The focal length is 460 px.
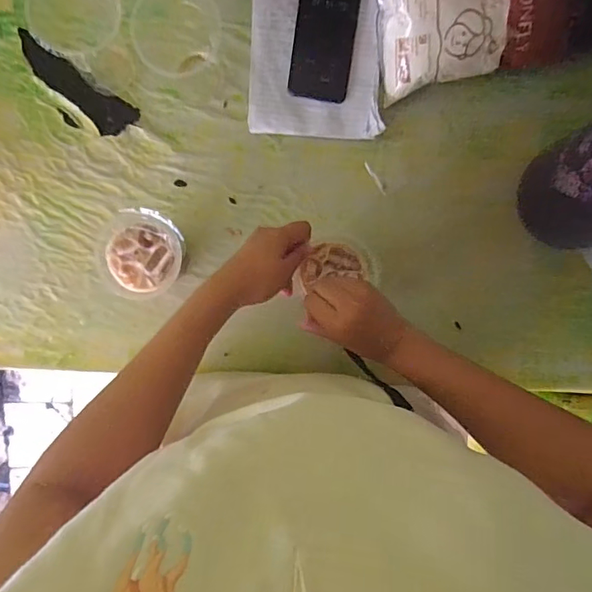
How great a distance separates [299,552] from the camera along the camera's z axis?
19.7 cm

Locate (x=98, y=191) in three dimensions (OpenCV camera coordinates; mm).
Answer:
(-254, -132, 606)

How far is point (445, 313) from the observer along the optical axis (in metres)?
0.64

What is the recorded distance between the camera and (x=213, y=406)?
0.43m

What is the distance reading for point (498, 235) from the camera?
0.62 m

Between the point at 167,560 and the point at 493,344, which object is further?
the point at 493,344

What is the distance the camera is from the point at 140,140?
60.8 cm

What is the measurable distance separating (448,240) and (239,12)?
1.282 feet

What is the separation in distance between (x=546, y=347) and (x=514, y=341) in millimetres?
45

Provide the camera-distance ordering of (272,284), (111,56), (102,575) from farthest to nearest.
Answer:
(111,56) → (272,284) → (102,575)

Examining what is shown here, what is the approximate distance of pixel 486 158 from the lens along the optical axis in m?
0.63

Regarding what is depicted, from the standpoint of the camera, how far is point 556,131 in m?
0.62

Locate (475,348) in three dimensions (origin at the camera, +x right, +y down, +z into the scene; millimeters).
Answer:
(246, 74, 633)

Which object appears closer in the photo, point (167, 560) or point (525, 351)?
point (167, 560)

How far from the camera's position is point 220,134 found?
614 millimetres

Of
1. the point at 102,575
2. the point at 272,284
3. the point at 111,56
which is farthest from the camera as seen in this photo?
the point at 111,56

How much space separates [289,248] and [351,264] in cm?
8.7

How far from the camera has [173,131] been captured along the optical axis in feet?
2.00

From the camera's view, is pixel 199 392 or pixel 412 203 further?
pixel 412 203

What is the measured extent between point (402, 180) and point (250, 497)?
1.613 ft

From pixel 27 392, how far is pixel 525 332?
137.6 cm

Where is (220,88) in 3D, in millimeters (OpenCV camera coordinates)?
(-96, -260, 610)

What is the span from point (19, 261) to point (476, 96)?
24.94 inches
